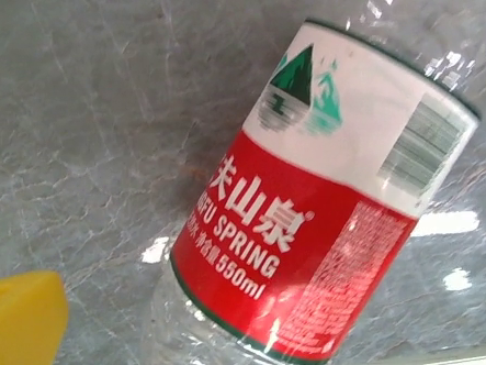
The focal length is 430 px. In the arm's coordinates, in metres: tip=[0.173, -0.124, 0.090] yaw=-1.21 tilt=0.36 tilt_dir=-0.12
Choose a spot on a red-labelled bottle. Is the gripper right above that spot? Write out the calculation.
Red-labelled bottle: pixel (306, 243)
Going straight down, the gripper lands at: (262, 245)
Offset right in the image ≈ 0.012 m
Offset up in the image ≈ 0.000 m
Image right, in the arm's axes = (cos(yaw), sin(yaw)) = (cos(-1.21), sin(-1.21)) = (0.353, -0.936)
Image up, in the arm's axes = (-sin(yaw), cos(yaw)) = (0.936, 0.353)
Move = offset right · image right + offset up · image up = 0.012 · (0.353, -0.936) + 0.000 · (0.936, 0.353) = (0.004, -0.011) m
New position = tip + move = (0.173, -0.124) + (0.004, -0.011) = (0.177, -0.135) m
Distance to move = √(0.004² + (-0.011)²) = 0.012 m
Lined up (within 0.02 m)? 0.012 < 0.02, so yes
